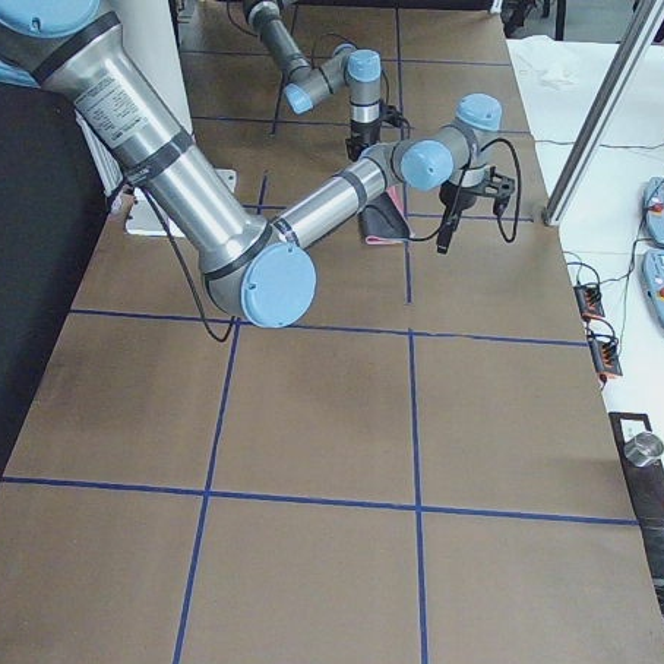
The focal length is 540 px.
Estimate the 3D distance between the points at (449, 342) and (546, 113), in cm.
119.6
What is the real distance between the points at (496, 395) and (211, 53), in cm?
160.3
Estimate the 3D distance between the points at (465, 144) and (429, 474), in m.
0.60
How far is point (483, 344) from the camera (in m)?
1.22
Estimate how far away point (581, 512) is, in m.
1.00
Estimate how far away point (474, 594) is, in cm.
92.4
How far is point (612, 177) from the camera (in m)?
1.72
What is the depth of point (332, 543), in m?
0.97
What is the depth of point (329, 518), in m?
1.00
